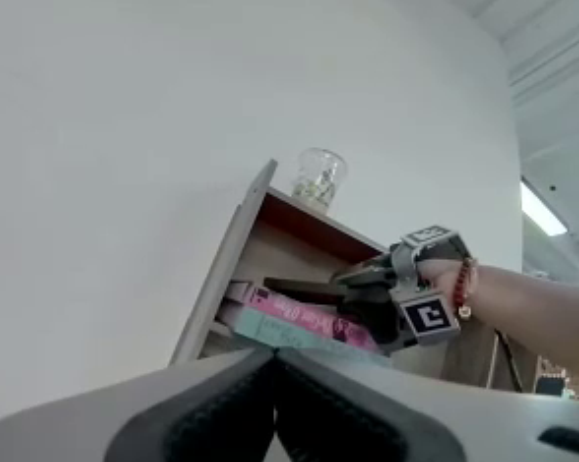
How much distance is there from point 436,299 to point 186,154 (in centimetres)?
47.5

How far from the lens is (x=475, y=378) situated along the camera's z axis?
587 millimetres

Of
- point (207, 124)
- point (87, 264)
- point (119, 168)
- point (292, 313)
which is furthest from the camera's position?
point (207, 124)

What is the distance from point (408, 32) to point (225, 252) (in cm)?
106.2

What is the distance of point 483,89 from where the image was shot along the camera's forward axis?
1080 millimetres

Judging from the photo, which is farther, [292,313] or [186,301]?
[186,301]

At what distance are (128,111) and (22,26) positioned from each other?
36.3 centimetres

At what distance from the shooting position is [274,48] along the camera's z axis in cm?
66.8

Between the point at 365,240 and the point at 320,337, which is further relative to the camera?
the point at 365,240

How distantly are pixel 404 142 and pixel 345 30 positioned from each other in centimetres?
39.5

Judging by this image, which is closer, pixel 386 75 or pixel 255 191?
pixel 255 191

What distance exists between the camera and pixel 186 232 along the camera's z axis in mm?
506

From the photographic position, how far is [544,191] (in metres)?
2.404

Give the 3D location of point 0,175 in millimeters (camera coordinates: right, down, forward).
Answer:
(-507, -90, 386)

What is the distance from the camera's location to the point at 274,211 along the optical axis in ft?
1.664

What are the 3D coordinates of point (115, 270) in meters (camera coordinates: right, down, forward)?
(-0.288, 0.069, 0.446)

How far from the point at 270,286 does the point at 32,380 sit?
423 mm

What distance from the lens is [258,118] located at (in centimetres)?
60.8

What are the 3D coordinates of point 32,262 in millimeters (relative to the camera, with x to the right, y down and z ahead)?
(-421, 59, 392)

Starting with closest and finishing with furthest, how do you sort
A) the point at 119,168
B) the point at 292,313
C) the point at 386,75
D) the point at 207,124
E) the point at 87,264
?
the point at 292,313 < the point at 87,264 < the point at 119,168 < the point at 207,124 < the point at 386,75

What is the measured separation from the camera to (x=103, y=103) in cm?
48.1

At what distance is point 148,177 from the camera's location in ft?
1.624

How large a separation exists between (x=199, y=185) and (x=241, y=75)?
0.287 meters
